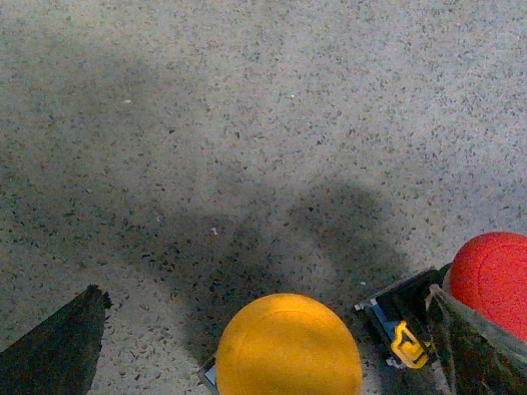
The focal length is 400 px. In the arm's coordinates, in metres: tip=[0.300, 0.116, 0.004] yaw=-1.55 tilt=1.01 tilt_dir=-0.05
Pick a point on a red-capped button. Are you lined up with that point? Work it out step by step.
Red-capped button: pixel (505, 284)
Spot straight below the gripper: (258, 305)
Offset right in the image ≈ 0.068 m
Offset up in the image ≈ 0.007 m
Image right, in the arm's axes = (cos(yaw), sin(yaw)) = (cos(-1.55), sin(-1.55)) = (0.021, -1.000)
Image up, in the arm's axes = (-sin(yaw), cos(yaw)) = (1.000, 0.021)
Move = offset right × image right + offset up × image up = 0.068 × (0.021, -1.000) + 0.007 × (1.000, 0.021) = (0.008, -0.068) m
Target = tip + move = (0.300, 0.116) + (0.008, -0.068) = (0.308, 0.048) m
Length of the move = √(0.008² + (-0.068)²) = 0.068 m
Lined up (within 0.02 m)? 0.068 ≥ 0.02, so no
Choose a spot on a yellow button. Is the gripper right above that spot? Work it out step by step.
Yellow button: pixel (288, 370)
Spot straight below the gripper: (258, 305)
Offset right in the image ≈ 0.007 m
Offset up in the image ≈ -0.016 m
Image right, in the arm's axes = (cos(yaw), sin(yaw)) = (cos(-1.55), sin(-1.55)) = (0.021, -1.000)
Image up, in the arm's axes = (-sin(yaw), cos(yaw)) = (1.000, 0.021)
Move = offset right × image right + offset up × image up = 0.007 × (0.021, -1.000) + (-0.016) × (1.000, 0.021) = (-0.016, -0.007) m
Target = tip + move = (0.300, 0.116) + (-0.016, -0.007) = (0.284, 0.109) m
Length of the move = √((-0.016)² + (-0.007)²) = 0.017 m
Lined up (within 0.02 m)? 0.017 < 0.02, so yes
